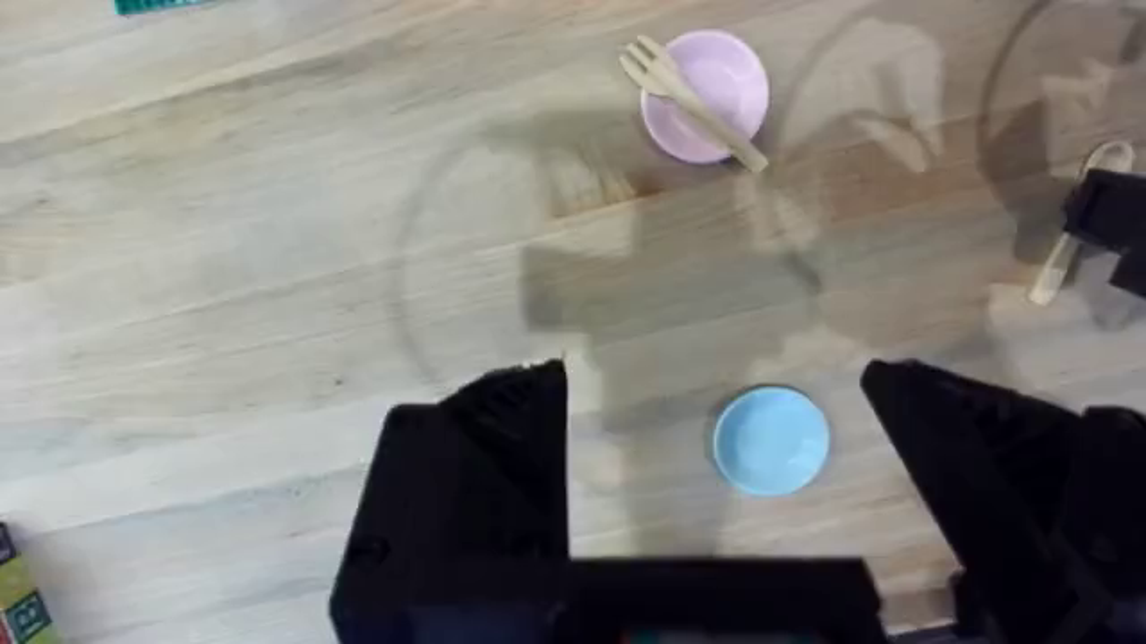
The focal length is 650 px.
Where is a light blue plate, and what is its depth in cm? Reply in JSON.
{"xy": [772, 439], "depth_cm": 45.6}
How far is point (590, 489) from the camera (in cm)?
47.2
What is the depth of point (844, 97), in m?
0.41
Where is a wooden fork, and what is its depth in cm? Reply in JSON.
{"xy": [695, 104], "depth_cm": 41.2}
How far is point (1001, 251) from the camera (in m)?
0.43
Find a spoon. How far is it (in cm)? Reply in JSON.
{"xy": [1053, 271], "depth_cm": 43.2}
